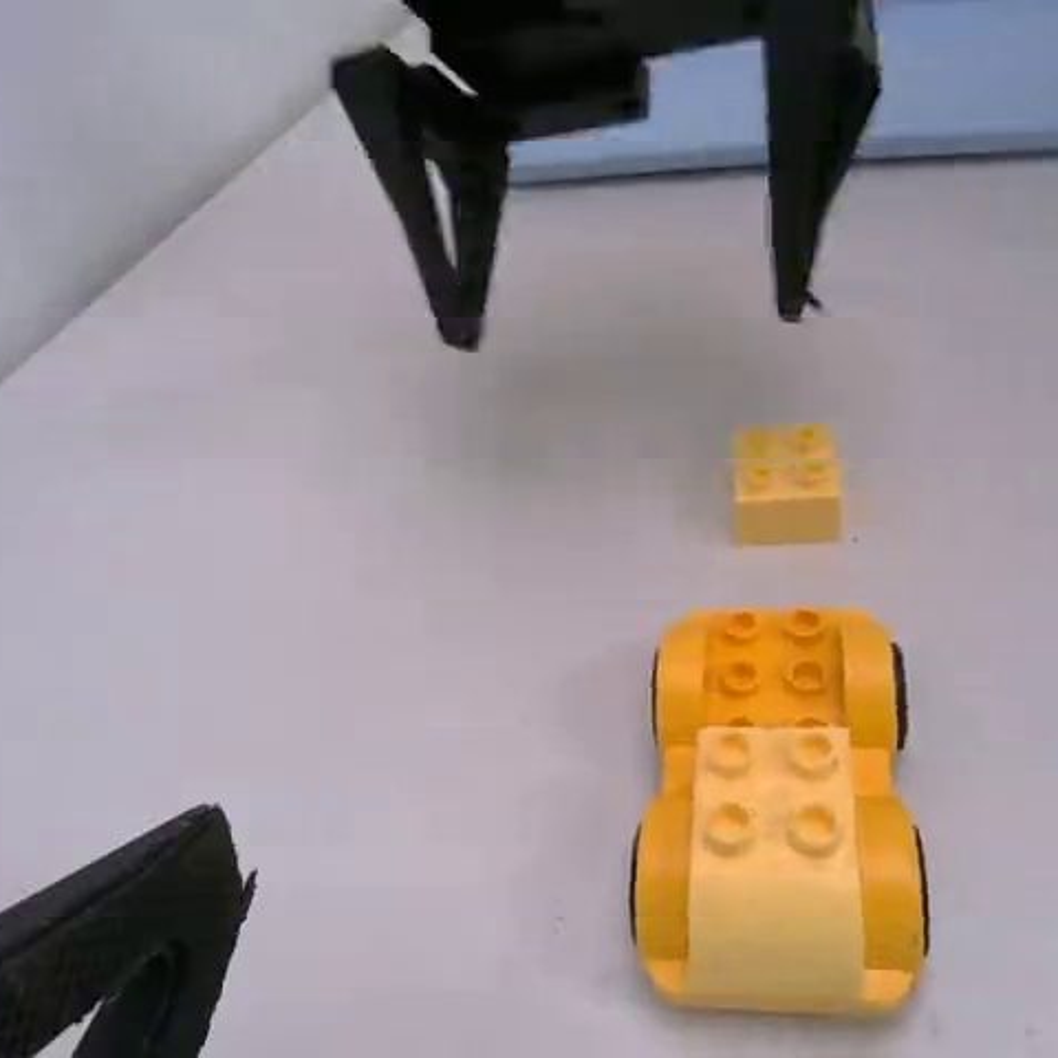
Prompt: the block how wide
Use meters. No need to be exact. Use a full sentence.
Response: The width across the block works out to 0.03 meters.

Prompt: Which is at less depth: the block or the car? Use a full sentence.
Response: In the comparison between the block and the car, the closer to the camera is the car.

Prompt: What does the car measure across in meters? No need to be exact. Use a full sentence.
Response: Edge to edge, the car spans 0.05 meters.

